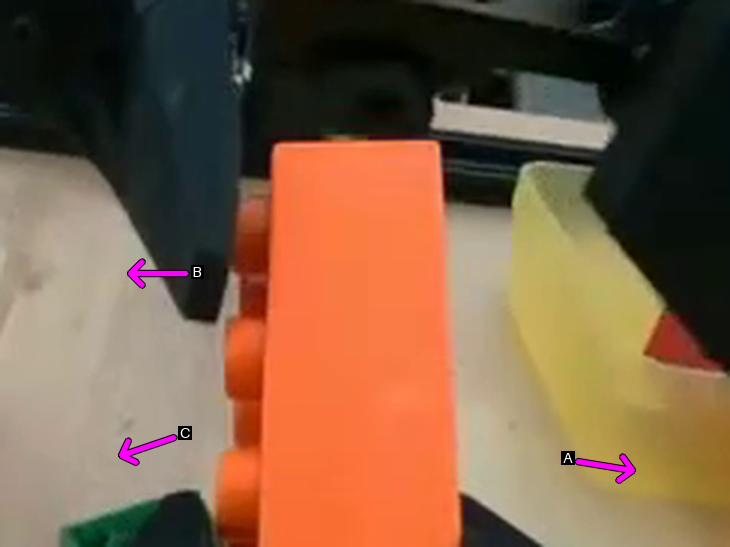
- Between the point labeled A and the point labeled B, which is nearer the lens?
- The point labeled A.
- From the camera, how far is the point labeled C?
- About 0.354 m.
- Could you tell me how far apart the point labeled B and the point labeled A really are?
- About 0.247 m.
